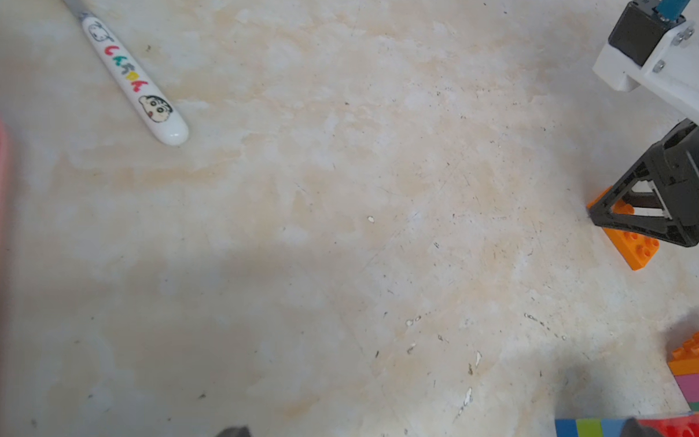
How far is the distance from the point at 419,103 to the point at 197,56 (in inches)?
5.76

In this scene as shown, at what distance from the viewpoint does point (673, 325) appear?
0.264 meters

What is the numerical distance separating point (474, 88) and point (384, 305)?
0.189 metres

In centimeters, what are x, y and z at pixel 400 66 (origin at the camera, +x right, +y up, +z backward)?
(4.2, 10.9, -29.8)

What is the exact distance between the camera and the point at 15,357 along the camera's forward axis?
187 mm

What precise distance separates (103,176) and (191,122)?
0.050m

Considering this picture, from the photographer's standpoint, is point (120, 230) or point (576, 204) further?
point (576, 204)

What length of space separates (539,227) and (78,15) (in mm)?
307

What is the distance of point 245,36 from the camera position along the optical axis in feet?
0.902

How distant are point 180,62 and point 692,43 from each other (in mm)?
309

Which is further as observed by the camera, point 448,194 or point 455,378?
point 448,194

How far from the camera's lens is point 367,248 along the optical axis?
0.236 metres

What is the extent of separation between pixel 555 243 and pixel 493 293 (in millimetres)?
71

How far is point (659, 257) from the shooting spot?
0.944 ft

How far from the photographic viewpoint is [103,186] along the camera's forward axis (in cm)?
22.0

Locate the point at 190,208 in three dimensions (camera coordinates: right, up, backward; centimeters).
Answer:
(-8.0, 0.4, -22.4)

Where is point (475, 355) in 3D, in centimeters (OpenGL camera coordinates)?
(7.7, -7.7, -22.4)

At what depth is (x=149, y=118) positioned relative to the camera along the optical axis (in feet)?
0.747

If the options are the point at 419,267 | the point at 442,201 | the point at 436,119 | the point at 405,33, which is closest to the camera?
the point at 419,267

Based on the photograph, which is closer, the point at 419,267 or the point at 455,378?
the point at 455,378

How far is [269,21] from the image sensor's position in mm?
284

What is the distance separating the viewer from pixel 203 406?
0.627 ft

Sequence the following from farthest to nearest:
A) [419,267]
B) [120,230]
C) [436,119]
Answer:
[436,119] > [419,267] > [120,230]
